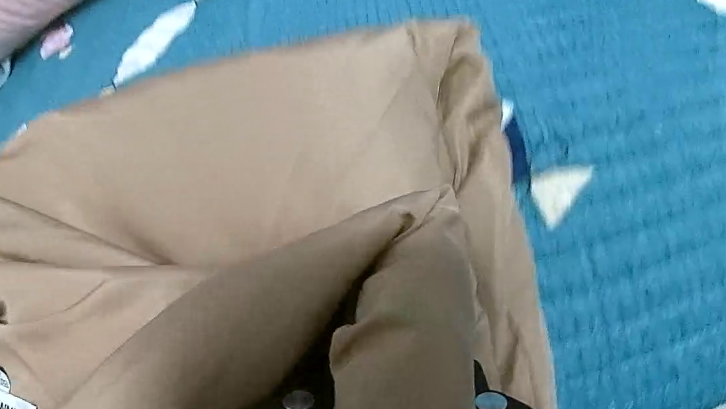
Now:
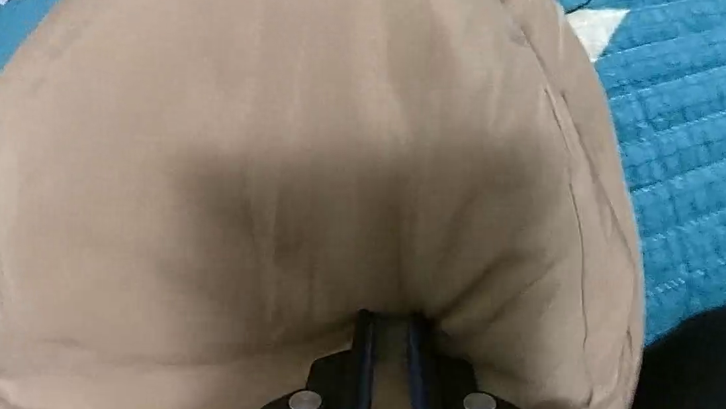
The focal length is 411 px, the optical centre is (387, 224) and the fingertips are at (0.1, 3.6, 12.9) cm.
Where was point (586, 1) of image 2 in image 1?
[556, 160]
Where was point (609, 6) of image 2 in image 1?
[577, 165]
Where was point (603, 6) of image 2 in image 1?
[571, 165]
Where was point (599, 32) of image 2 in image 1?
[563, 193]
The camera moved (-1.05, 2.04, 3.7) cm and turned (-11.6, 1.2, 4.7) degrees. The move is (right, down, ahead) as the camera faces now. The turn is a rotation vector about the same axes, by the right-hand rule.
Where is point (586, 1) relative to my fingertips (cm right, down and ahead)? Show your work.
In image 1: (556, 160)
Lens distortion: too large to triangulate
Estimated depth ~ 13.8 cm
Right of the camera ~ 8.3 cm
Down from the camera ~ -9.3 cm
From the fingertips = (right, down, depth) - fingertips = (8.3, -9.3, 13.8) - (0.1, 3.6, 12.9) = (8.2, -12.9, 0.9) cm
Between the fingers? no
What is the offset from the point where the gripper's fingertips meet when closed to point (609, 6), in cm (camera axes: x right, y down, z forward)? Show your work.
In image 1: (577, 165)
Lens distortion: too large to triangulate
Estimated depth ~ 13.5 cm
Right of the camera ~ 9.3 cm
Down from the camera ~ -9.1 cm
From the fingertips = (right, down, depth) - fingertips = (9.3, -9.1, 13.5) - (0.1, 3.6, 12.9) = (9.2, -12.7, 0.6) cm
Between the fingers? no
